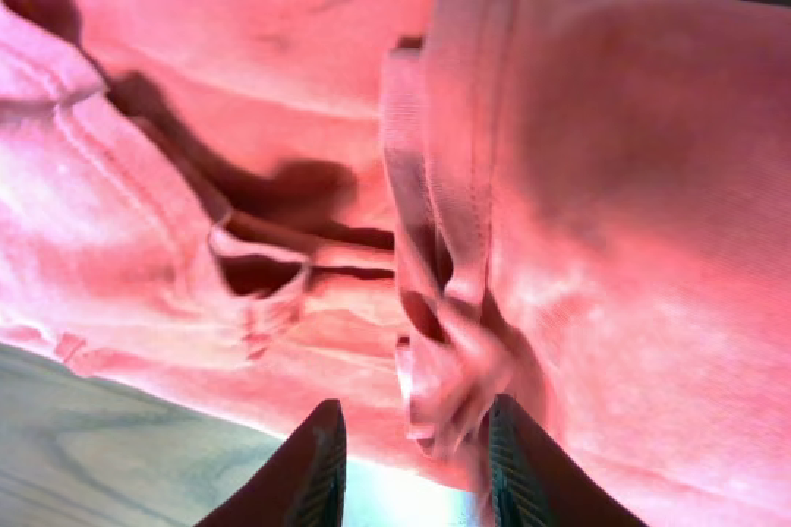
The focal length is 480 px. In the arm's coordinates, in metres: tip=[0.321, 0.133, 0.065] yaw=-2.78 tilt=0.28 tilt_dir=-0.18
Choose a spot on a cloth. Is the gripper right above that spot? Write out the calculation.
Cloth: pixel (634, 154)
Spot straight below the gripper: (455, 334)
Error right in the picture ≈ 0.044 m
Error up in the picture ≈ 0.052 m
Picture right, in the arm's axes = (cos(yaw), sin(yaw)) = (cos(-2.78), sin(-2.78)) = (-0.935, -0.354)
Picture up, in the arm's axes = (-sin(yaw), cos(yaw)) = (0.354, -0.935)
Move = error right × picture right + error up × picture up = 0.044 × (-0.935, -0.354) + 0.052 × (0.354, -0.935) = (-0.023, -0.064) m
New position = tip + move = (0.321, 0.133) + (-0.023, -0.064) = (0.298, 0.069) m
Distance to move = √((-0.023)² + (-0.064)²) = 0.068 m
Lined up (within 0.02 m)? 0.068 ≥ 0.02, so no
